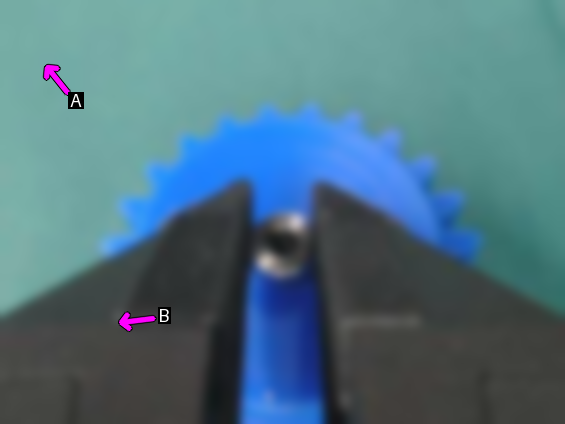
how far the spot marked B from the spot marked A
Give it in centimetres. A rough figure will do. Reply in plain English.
Straight-line distance, the spot marked B to the spot marked A: 16 centimeters.
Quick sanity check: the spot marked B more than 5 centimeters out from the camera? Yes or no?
Yes
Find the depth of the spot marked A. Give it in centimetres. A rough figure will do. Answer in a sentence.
The depth at the spot marked A is 25 centimeters.
